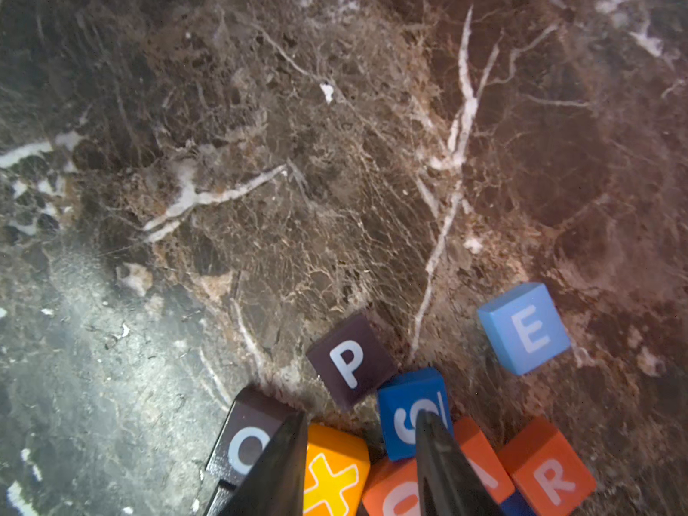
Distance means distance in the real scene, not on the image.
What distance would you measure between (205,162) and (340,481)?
14.5 cm

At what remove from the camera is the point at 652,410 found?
0.464ft

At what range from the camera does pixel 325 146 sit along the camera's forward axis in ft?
0.472

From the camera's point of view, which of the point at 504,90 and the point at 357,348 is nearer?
the point at 357,348

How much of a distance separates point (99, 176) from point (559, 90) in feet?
0.758

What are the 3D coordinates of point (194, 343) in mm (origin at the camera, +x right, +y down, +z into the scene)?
(-69, 37, 137)

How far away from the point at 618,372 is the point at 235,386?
193mm

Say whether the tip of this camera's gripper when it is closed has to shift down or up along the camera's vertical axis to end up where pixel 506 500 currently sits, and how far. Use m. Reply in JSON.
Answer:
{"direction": "down", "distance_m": 0.050}

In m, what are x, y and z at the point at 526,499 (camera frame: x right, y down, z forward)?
(0.083, 0.103, 0.126)

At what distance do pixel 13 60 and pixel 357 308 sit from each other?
0.191m

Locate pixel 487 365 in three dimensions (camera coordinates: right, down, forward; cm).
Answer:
(7.2, 5.0, 14.1)

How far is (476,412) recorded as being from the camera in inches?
5.49

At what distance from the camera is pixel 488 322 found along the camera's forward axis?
5.22 inches

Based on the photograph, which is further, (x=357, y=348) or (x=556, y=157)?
(x=556, y=157)

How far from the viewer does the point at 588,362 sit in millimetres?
142

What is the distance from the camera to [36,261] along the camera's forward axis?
13.7cm

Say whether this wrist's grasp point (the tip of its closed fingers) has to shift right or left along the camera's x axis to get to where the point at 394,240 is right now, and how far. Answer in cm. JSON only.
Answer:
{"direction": "right", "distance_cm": 2.1}

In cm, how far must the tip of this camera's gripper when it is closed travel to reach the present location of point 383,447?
5.6

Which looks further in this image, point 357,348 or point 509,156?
point 509,156

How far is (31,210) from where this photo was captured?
13.8 cm

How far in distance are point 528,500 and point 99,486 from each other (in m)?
0.194

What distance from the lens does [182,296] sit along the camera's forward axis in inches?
5.45

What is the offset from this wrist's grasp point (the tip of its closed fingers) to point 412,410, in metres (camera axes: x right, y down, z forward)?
(0.025, 0.010, 0.030)

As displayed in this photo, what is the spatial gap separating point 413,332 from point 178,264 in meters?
0.116

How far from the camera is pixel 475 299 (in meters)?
0.142
